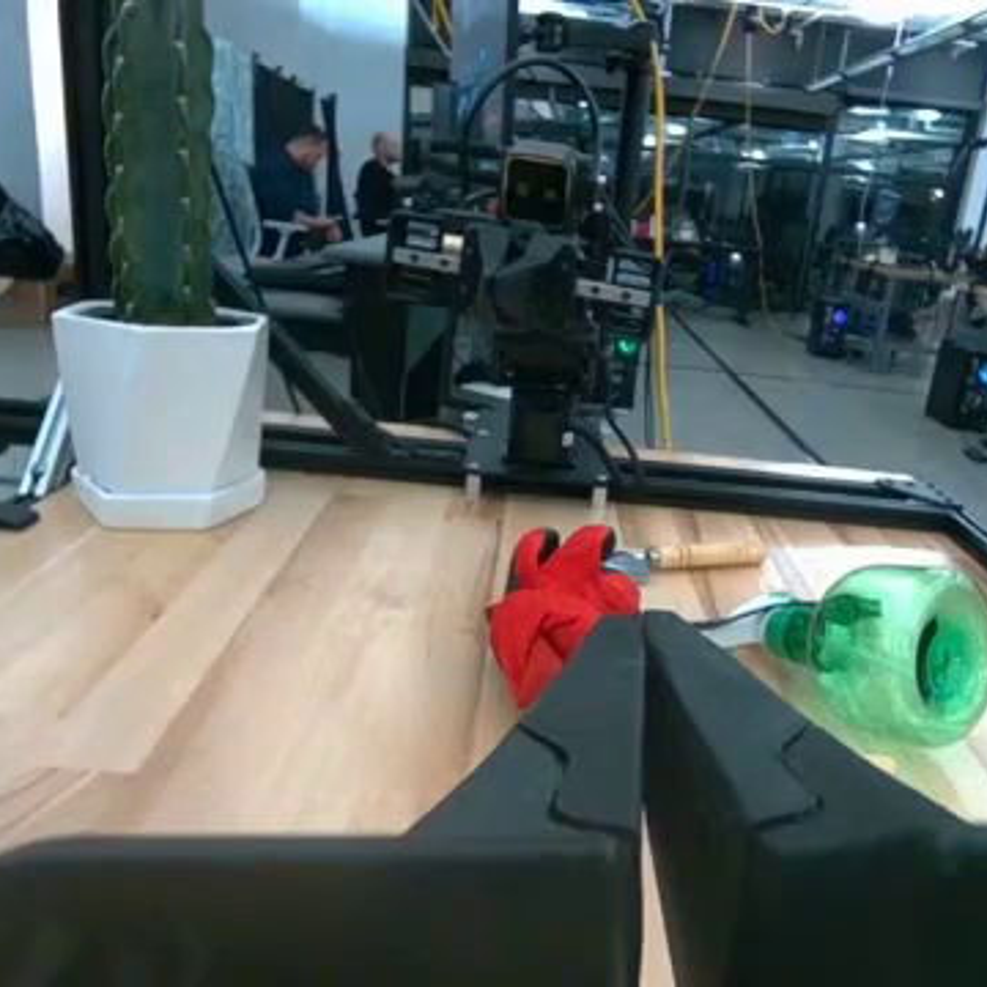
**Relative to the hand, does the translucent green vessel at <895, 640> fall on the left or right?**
right

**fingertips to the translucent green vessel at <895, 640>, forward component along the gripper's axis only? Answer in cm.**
27.5 centimeters

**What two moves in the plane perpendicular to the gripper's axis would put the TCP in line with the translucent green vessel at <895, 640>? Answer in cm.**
15.1 centimeters to the right, 15.5 centimeters down

